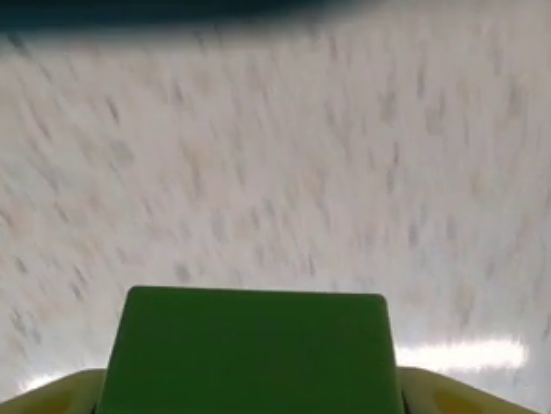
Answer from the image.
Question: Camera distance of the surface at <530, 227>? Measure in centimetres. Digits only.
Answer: 18.9

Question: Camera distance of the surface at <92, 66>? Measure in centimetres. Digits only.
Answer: 18.4

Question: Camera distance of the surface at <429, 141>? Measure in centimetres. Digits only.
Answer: 18.5

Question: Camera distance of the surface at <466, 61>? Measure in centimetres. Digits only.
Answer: 17.9

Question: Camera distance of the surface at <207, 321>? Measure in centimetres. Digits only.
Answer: 8.4

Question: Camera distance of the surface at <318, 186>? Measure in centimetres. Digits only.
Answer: 18.9

